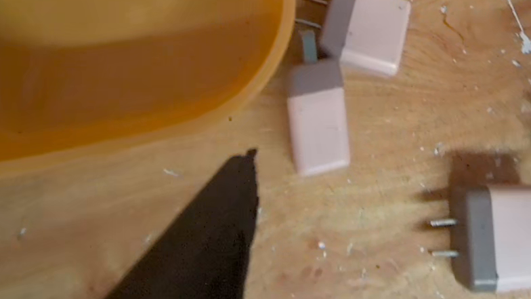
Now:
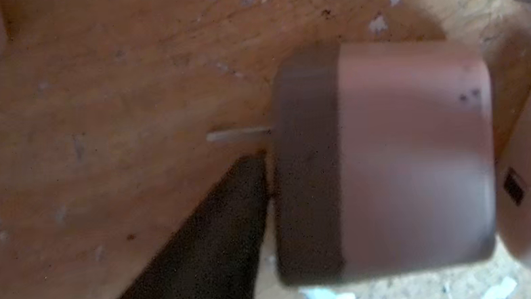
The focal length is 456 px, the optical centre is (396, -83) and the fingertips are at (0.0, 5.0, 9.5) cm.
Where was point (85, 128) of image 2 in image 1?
[363, 205]
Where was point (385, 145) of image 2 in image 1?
[510, 227]
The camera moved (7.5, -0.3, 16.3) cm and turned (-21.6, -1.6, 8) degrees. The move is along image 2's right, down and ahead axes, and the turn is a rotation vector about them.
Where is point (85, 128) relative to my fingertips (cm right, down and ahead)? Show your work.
Same point in image 1: (363, 205)
Lens distortion: small
Without the rotation = (363, 205) rotated by (21.6, 1.6, -8) degrees = (403, 4)
Shift in x = 403 - 85 = 318 px
Pixels from centre = 403 - 396 = 7 px
Depth = (focal length × move right - pixels from centre × move ahead) / shift = (456 × 7.5 - 7 × 16.3) / 318 = (3420 - 114.1) / 318 = 3305.9 / 318 = 10.4 cm
Right of the camera ≈ -7.1 cm
Down from the camera ≈ 4.5 cm
Offset = (right, down, depth) - fingertips = (-7.1, 4.5, 10.4) - (0.0, 5.0, 9.5) = (-7.1, -0.5, 0.9) cm
Would the fingertips close on that exact spot? no
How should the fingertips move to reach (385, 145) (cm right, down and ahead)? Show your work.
Same point in image 1: (510, 227)
Lens distortion: small
Without the rotation = (510, 227) rotated by (21.6, 1.6, -8) degrees = (531, 5)
Shift in x = 531 - 385 = 146 px
Pixels from centre = 531 - 396 = 135 px
Depth = (focal length × move right - pixels from centre × move ahead) / shift = (456 × 7.5 - 135 × 16.3) / 146 = (3420 - 2200.5) / 146 = 1219.5 / 146 = 8.4 cm
Right of the camera ≈ -0.2 cm
Down from the camera ≈ 3.9 cm
Offset = (right, down, depth) - fingertips = (-0.2, 3.9, 8.4) - (0.0, 5.0, 9.5) = (-0.2, -1.1, -1.1) cm
Would the fingertips close on that exact spot? maybe
